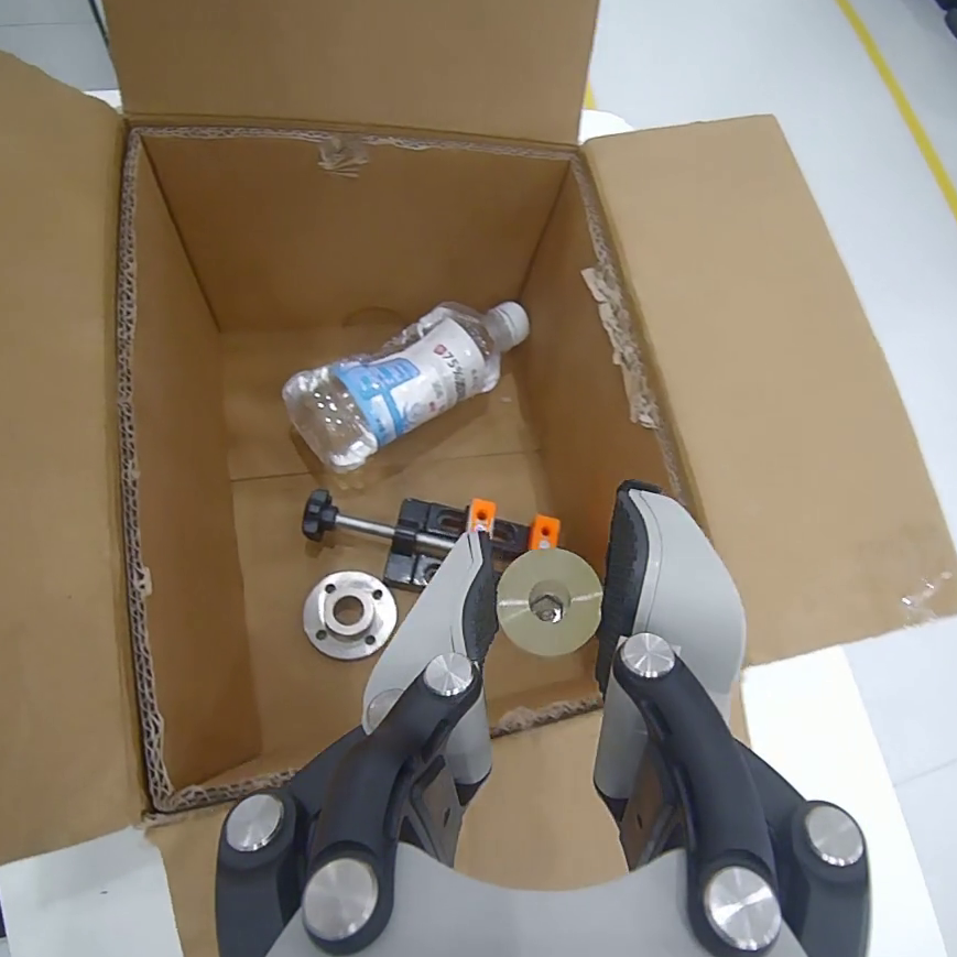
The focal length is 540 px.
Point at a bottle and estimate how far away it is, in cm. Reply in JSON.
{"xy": [351, 406], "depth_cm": 32.6}
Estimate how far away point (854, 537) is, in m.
0.247
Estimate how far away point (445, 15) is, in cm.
23.9
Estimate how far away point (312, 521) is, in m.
0.332
